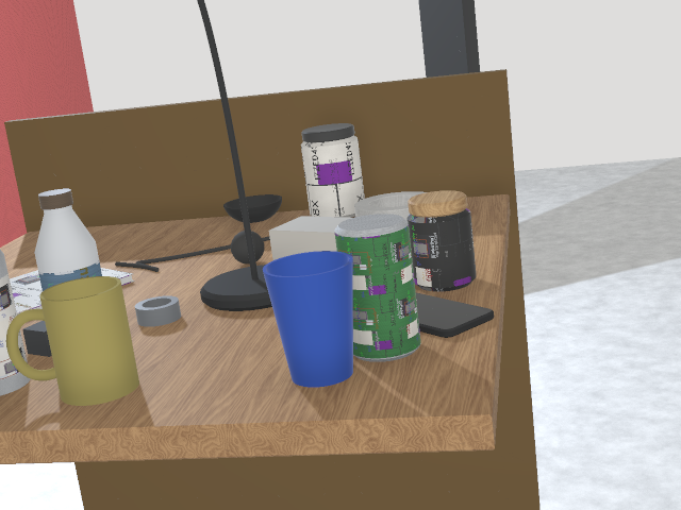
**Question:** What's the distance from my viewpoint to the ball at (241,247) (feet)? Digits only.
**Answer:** 4.1

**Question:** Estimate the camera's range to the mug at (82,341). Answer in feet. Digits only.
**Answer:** 2.9

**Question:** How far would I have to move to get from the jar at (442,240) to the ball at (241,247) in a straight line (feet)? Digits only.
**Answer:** 1.0

